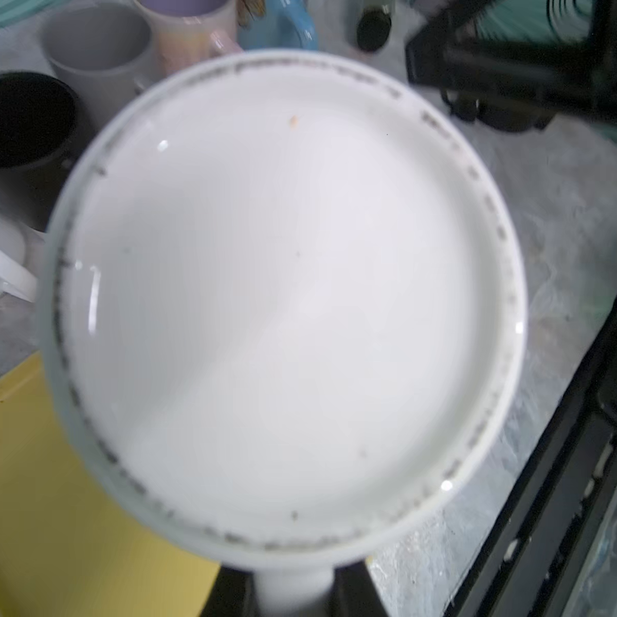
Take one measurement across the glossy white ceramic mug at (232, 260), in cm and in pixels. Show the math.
Actual size: about 8.0 cm
Opposite edges: (103, 131), (459, 487)
Size in pixels = sqrt((459 - 103)^2 + (487 - 131)^2) = 503 px
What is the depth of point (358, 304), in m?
0.063
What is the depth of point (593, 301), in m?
0.351
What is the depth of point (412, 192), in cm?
6.4
